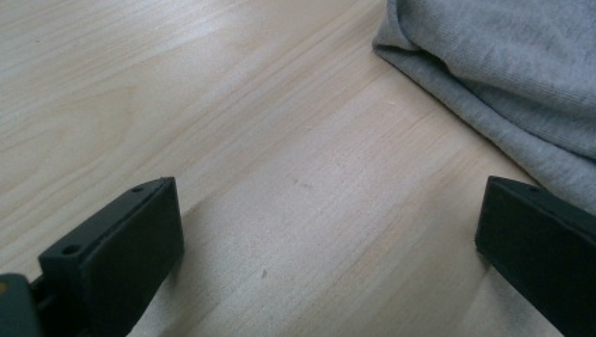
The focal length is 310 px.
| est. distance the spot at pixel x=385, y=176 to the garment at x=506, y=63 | 5 cm |
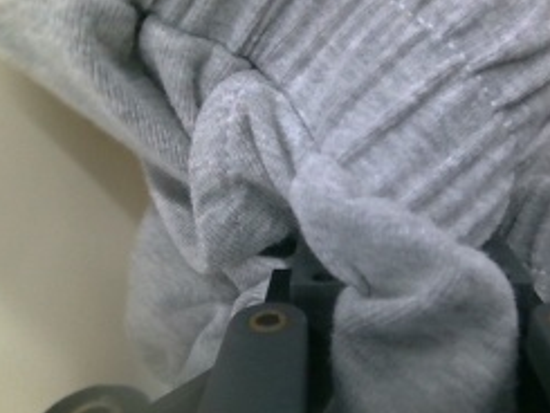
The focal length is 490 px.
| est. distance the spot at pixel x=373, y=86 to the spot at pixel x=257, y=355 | 5 cm |
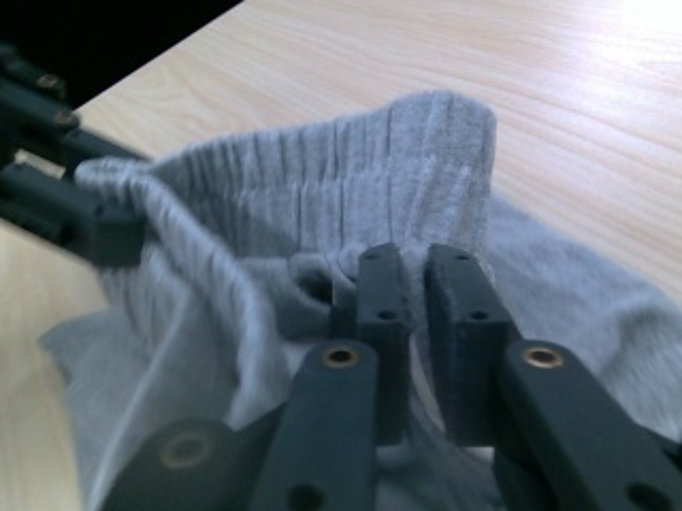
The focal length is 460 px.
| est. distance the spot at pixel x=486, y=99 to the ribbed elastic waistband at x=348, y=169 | 15 cm |
